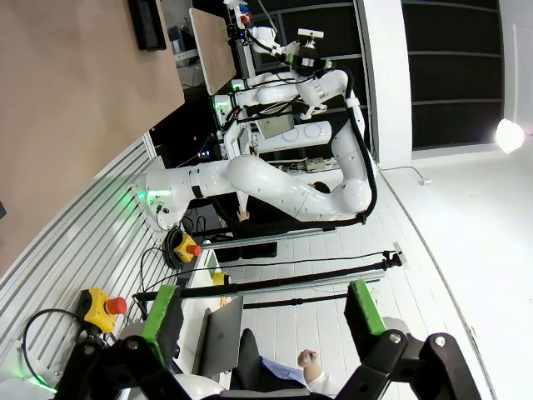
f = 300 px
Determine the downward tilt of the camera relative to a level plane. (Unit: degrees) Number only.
8

